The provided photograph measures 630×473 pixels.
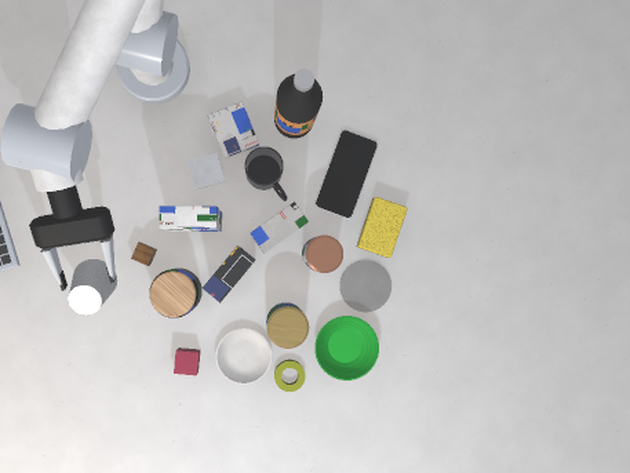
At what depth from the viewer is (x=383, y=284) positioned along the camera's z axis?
4.354 feet

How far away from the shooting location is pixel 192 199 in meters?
1.306

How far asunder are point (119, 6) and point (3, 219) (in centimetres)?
49.9

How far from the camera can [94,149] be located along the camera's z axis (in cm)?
129.4

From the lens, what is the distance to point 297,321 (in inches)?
47.49

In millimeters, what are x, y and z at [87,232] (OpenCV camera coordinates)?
(-376, -7, 1132)

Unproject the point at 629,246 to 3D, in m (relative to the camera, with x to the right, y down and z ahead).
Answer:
(0.605, 0.019, 1.371)

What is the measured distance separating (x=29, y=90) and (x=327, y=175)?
583 mm

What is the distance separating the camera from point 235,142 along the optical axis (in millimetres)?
1288

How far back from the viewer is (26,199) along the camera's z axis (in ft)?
4.204

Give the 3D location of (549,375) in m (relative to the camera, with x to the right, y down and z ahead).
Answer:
(0.449, 0.268, 1.352)

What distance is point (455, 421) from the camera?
52.58 inches

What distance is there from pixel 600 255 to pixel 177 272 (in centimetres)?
80.7

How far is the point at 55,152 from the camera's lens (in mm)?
1051

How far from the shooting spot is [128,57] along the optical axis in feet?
3.553
